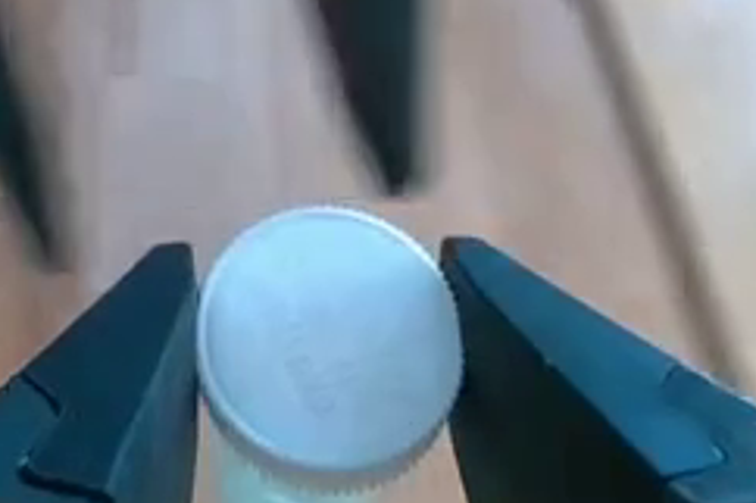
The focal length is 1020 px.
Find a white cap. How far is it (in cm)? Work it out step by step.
Pixel: (326, 342)
Endpoints: (329, 207), (329, 488)
Size in pixels = 488 - 207 = 281 px
True size ≈ 2.7 cm
Depth = focal length * true size / size in pixels = 1020 * 2.7 / 281 = 9.8 cm
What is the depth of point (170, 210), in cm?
35.8
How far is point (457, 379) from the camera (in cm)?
9.2
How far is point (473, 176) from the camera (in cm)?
38.5
